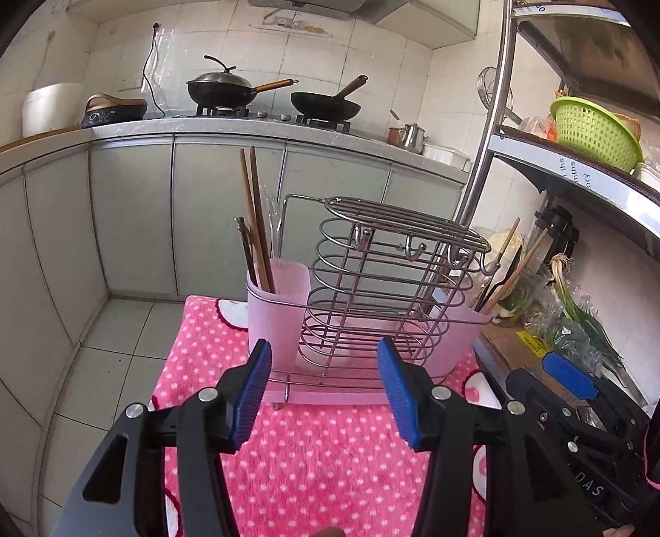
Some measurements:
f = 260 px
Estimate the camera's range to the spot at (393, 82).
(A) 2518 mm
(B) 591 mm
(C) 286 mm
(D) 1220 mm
D
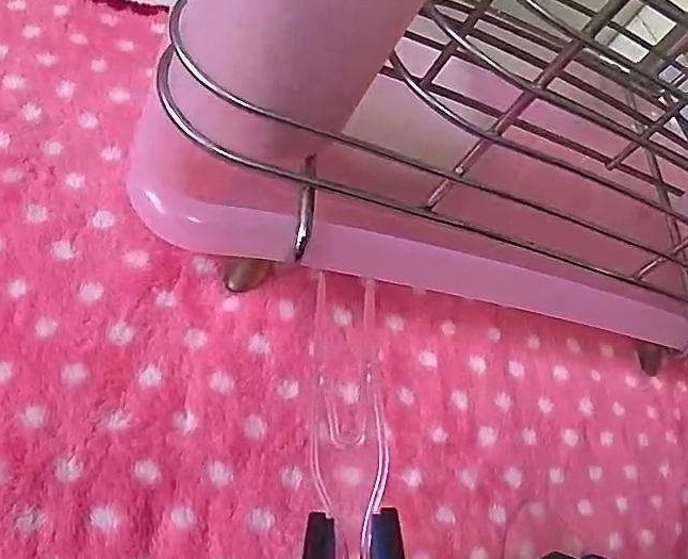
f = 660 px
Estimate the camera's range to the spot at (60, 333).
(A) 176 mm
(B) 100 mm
A
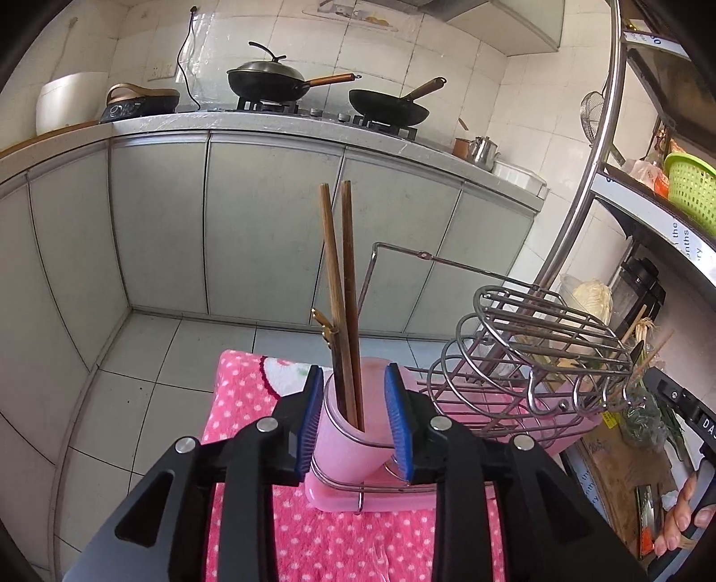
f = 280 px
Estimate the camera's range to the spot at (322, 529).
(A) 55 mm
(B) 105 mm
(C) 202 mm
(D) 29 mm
C
